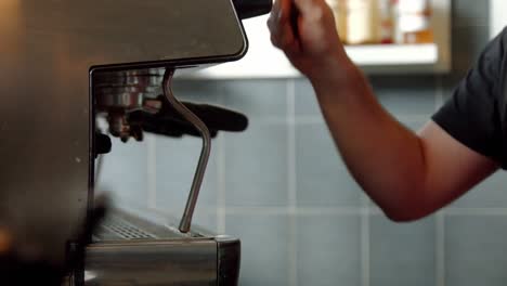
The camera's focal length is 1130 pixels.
Prompt: What is the true length of the steam wand located at (204, 151), not its size in pixels?
Response: 0.7 feet, roughly.

